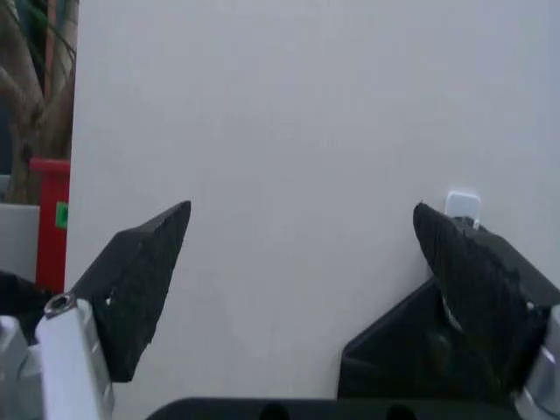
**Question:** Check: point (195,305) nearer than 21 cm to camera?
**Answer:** no

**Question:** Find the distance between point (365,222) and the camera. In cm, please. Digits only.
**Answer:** 42.2

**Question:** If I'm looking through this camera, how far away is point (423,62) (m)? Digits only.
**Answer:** 0.406

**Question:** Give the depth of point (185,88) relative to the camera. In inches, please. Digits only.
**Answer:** 16.4

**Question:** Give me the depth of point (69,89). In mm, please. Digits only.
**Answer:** 702

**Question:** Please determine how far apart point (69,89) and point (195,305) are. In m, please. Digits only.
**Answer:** 0.586

